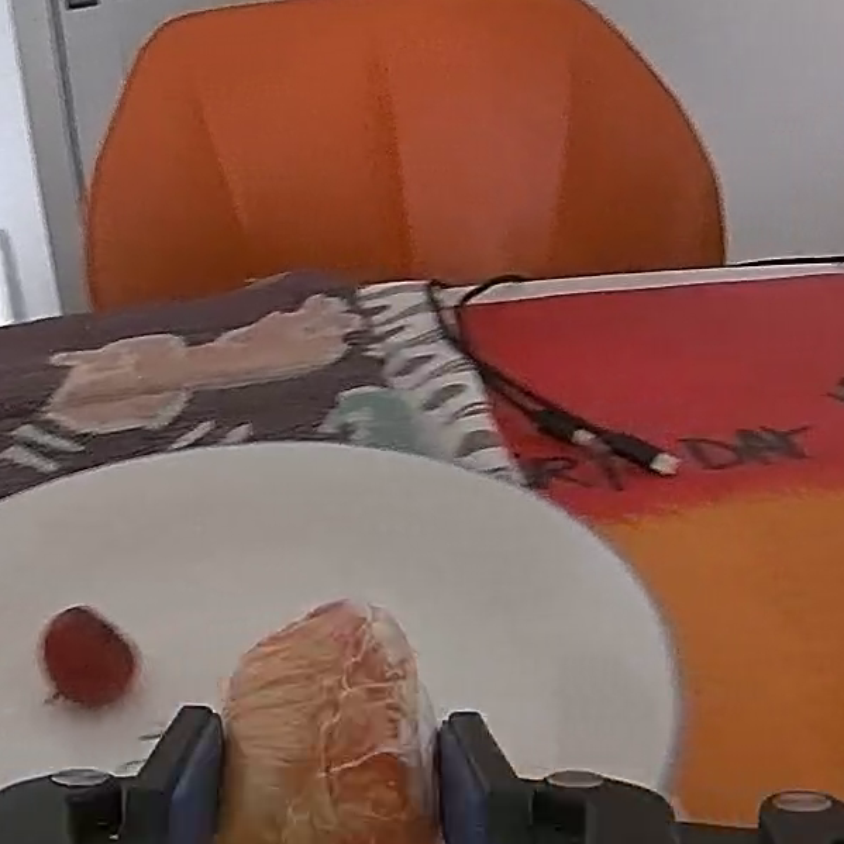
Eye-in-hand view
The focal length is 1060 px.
Keeping the red fruit at 92,665 visible while masking the curved peeled segment, from which side of the image should a card slide in: left or right? Return JSON.
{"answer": "right"}
Viewing this image upside down (turned, not mirrored), which side of the curved peeled segment is the red fruit at 92,665 on, right or left? Return JSON.
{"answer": "right"}
Would the curved peeled segment need a longer hook than the red fruit at 92,665 to pull it in to the camera? Return JSON.
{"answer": "no"}
If the red fruit at 92,665 and the curved peeled segment swapped places, would the red fruit at 92,665 look bigger to the camera afterward? Return JSON.
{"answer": "yes"}
